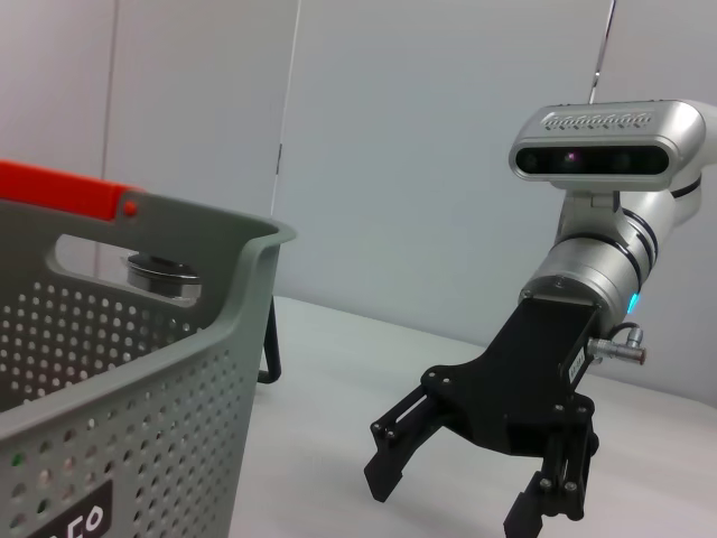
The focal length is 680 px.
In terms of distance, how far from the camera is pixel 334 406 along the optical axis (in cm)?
61.0

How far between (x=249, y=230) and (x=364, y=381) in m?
0.337

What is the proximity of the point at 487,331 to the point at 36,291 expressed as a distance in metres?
0.573

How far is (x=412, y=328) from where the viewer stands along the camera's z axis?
2.913ft

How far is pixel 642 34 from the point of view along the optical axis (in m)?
0.778

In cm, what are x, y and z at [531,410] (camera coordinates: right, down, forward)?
(9.8, 7.5, 37.3)

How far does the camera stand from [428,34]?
2.787 feet

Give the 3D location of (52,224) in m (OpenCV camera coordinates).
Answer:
(-0.186, -0.030, 0.427)

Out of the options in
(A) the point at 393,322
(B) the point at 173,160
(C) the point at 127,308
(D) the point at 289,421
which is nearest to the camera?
(C) the point at 127,308

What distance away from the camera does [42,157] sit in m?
0.520

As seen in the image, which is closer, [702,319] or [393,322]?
[702,319]

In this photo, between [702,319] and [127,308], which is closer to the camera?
[127,308]

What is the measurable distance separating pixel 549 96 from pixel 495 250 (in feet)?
0.632

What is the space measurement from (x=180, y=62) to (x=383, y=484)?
0.523 metres

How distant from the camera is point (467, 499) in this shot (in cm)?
49.1

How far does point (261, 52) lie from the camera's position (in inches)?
33.78

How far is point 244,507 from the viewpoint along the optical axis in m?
0.436

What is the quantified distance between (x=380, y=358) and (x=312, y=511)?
1.058ft

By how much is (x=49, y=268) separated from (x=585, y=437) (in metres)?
0.333

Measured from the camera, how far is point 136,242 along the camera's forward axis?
411 mm

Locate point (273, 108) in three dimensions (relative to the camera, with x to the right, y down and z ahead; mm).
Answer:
(-103, -219, 906)

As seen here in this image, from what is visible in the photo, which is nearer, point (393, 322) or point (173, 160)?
point (173, 160)

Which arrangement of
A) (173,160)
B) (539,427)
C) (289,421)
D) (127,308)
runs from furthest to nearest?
(173,160) → (289,421) → (127,308) → (539,427)
